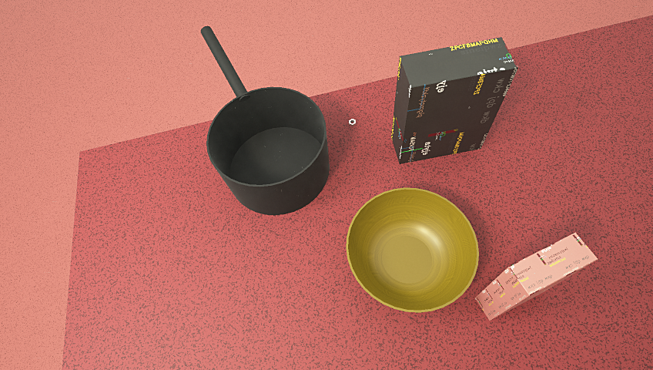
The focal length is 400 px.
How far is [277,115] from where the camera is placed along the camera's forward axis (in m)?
0.771

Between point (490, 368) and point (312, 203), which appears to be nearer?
point (490, 368)

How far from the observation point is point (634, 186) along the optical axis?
68.6 cm

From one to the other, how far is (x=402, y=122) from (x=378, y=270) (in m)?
0.244

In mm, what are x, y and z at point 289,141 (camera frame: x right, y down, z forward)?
(-72, -85, 785)

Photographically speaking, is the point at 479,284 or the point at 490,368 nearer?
the point at 490,368

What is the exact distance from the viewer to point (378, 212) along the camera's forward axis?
66.1 cm

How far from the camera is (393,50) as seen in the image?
1907 mm

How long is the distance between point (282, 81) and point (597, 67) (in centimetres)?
132.2

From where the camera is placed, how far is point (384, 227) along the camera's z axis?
2.208ft

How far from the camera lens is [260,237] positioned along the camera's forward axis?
69.9 centimetres

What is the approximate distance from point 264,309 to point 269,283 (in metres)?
0.042

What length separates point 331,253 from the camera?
0.674m

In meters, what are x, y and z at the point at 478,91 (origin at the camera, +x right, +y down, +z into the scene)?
(0.226, -0.139, 0.594)

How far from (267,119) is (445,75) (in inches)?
13.92

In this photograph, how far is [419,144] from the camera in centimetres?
69.5

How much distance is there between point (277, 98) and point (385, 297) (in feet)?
1.288

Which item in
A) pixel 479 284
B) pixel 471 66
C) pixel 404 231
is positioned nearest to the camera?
pixel 471 66

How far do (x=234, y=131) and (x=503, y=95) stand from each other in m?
0.466

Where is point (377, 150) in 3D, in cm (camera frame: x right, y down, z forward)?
(9.8, -6.5, 76.3)

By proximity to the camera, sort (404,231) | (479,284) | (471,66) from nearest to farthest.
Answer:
(471,66) → (479,284) → (404,231)

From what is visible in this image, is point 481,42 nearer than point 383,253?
Yes

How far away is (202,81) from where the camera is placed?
6.279 feet
